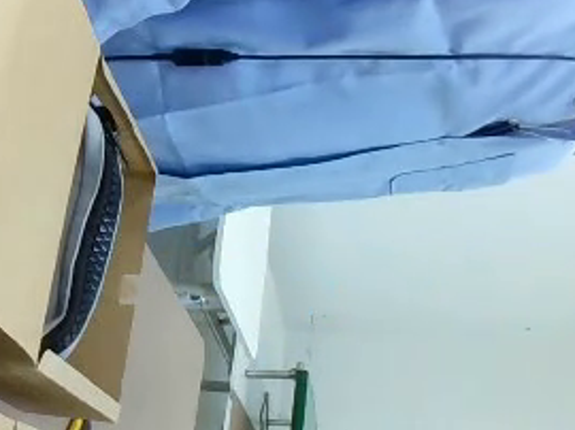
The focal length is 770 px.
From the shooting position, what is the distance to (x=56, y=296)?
1.571 ft

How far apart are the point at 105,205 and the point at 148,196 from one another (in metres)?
0.14

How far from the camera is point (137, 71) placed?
0.76 m

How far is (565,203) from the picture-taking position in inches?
113.42

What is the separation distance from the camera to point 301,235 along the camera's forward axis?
10.812ft

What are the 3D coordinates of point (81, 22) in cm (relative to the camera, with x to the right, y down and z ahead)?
(-13.2, -13.1, 49.1)

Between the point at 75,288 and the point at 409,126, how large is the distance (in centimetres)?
39.9

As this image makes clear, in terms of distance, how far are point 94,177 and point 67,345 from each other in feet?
0.39

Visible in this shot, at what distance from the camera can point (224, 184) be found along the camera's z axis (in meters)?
0.83

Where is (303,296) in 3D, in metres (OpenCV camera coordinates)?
(0.080, 0.387, 3.673)

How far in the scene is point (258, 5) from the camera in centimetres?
71.5

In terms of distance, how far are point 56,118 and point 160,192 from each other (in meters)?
0.39

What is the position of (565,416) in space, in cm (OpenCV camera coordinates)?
(132.2, 88.8, 337.6)

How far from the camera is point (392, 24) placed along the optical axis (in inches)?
27.65

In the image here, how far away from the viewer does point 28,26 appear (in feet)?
1.32

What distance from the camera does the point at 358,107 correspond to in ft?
2.49

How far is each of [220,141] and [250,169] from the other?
4.7cm

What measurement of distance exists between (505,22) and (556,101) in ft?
0.35
